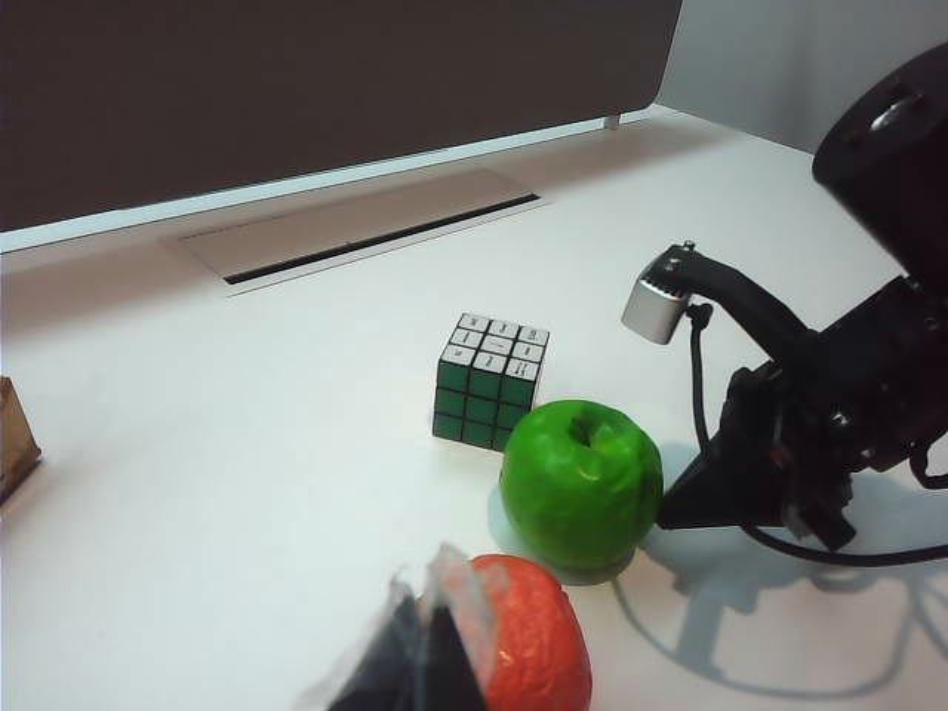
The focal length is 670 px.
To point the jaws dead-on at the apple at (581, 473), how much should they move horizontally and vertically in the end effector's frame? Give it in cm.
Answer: 5.0 cm to the right, 11.2 cm down
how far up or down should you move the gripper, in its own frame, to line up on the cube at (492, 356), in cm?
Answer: 10.8 cm down
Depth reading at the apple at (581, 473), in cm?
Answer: 30.1 cm
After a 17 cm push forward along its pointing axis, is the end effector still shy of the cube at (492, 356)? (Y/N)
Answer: Y
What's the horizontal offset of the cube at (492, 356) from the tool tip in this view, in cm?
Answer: 1.0 cm to the right
